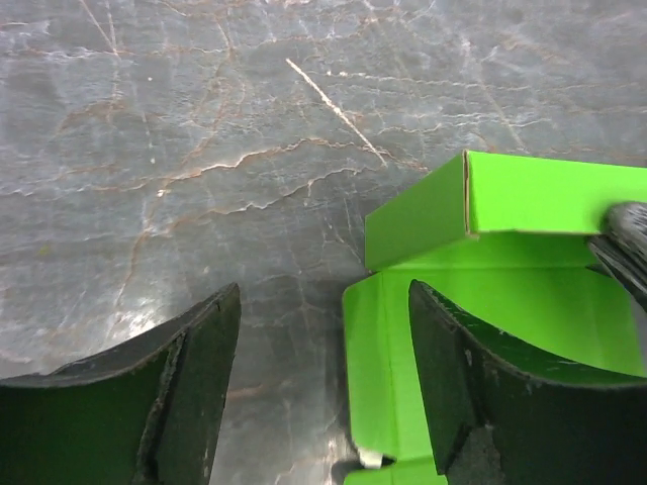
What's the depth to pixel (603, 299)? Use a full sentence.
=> Pixel (603, 299) sits 186 millimetres from the camera.
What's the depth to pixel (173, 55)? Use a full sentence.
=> Pixel (173, 55) sits 175 millimetres from the camera.
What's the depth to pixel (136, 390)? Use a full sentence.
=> Pixel (136, 390) sits 69 millimetres from the camera.
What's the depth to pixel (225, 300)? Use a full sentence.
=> Pixel (225, 300) sits 127 millimetres from the camera.
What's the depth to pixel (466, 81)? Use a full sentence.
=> Pixel (466, 81) sits 213 millimetres from the camera.
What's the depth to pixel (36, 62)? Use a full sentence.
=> Pixel (36, 62) sits 161 millimetres from the camera.
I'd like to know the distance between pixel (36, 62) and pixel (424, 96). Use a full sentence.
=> The distance separating pixel (36, 62) and pixel (424, 96) is roughly 174 millimetres.
